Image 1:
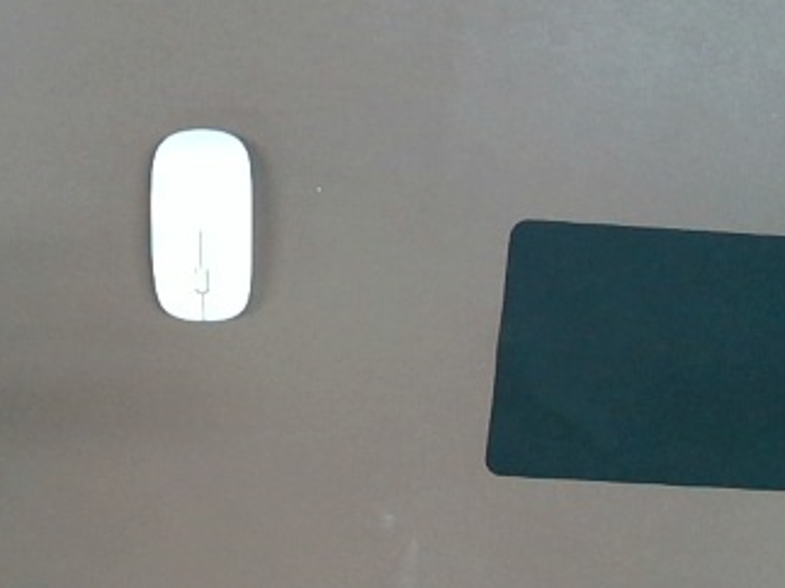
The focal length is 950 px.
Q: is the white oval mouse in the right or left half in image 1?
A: Left.
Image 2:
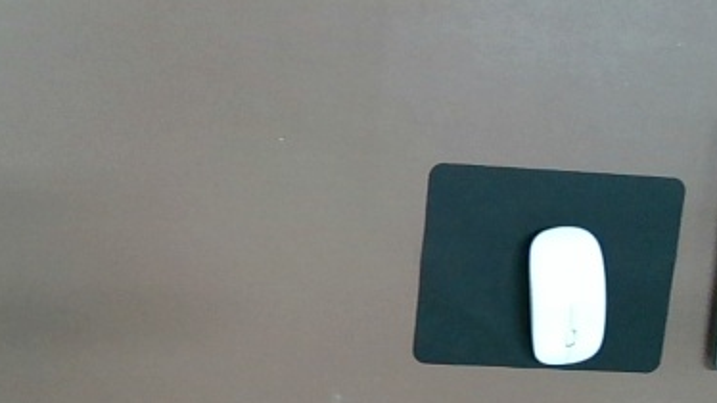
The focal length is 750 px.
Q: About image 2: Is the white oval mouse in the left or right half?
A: Right.
